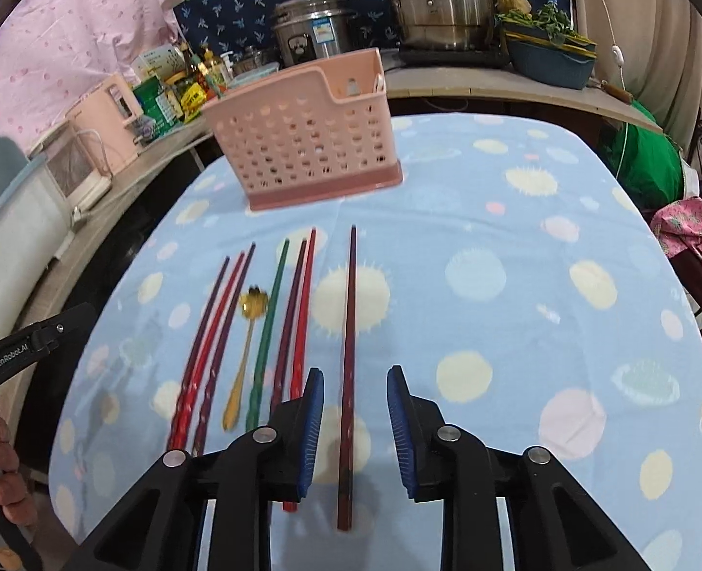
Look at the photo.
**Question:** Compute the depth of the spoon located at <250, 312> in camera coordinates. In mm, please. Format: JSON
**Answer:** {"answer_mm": 240}

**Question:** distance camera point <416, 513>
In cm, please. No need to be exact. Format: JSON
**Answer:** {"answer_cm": 13}

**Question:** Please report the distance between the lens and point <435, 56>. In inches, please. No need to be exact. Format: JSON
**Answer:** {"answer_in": 22}

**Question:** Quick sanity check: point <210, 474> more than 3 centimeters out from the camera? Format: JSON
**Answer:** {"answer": true}

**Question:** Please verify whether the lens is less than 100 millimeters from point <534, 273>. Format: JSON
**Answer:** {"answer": false}

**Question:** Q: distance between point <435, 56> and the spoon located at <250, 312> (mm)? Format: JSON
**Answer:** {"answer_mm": 711}

